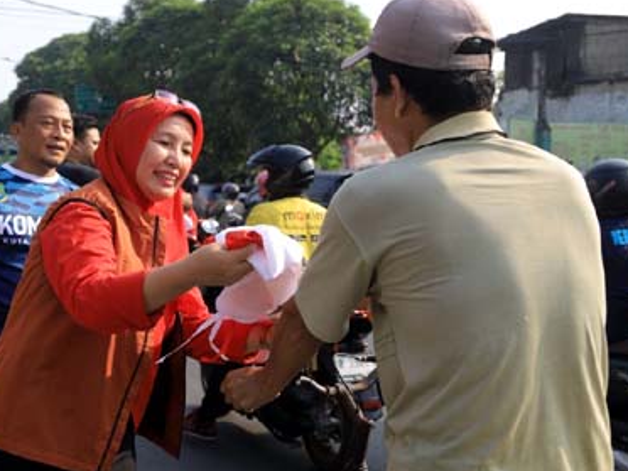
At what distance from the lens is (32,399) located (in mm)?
1955

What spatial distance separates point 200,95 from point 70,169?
23779 mm

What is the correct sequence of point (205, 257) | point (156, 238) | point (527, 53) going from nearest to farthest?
point (205, 257), point (156, 238), point (527, 53)

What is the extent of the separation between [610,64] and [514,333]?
80.3 ft

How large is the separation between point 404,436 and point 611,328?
281cm

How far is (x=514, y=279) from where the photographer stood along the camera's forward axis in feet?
4.63

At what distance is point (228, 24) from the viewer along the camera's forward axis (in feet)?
98.8

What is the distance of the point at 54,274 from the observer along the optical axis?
182 cm

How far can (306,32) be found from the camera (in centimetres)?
2469

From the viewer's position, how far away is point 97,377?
1964mm

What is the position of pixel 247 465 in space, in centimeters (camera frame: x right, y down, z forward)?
(-37, 127, 492)

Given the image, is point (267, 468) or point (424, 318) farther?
point (267, 468)

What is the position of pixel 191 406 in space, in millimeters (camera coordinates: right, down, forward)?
(-832, 1158, 6050)

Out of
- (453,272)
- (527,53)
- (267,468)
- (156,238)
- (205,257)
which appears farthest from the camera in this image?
(527,53)

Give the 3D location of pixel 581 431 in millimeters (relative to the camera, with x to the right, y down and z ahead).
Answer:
(444, 325, 1500)

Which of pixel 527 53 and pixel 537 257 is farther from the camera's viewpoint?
pixel 527 53

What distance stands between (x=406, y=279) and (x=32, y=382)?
3.13ft

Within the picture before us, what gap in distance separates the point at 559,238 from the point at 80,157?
4106 mm

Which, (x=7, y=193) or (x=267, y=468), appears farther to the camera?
(x=267, y=468)

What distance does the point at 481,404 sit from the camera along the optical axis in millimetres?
1409

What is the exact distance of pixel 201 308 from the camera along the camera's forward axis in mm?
2314

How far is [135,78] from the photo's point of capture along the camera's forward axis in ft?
114

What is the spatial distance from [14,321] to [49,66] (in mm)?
60908
